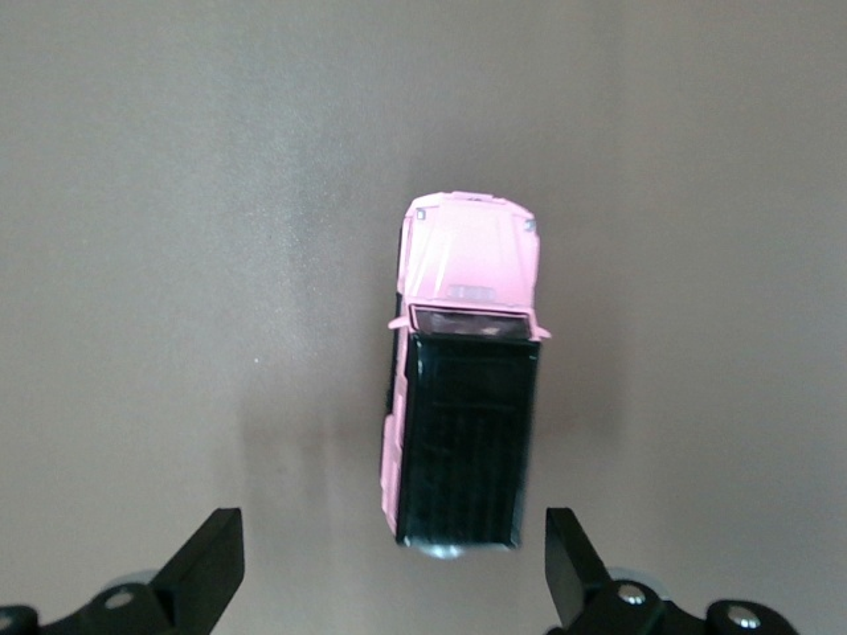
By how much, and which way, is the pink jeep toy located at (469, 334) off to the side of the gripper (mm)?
Estimate: 22 mm to the right.
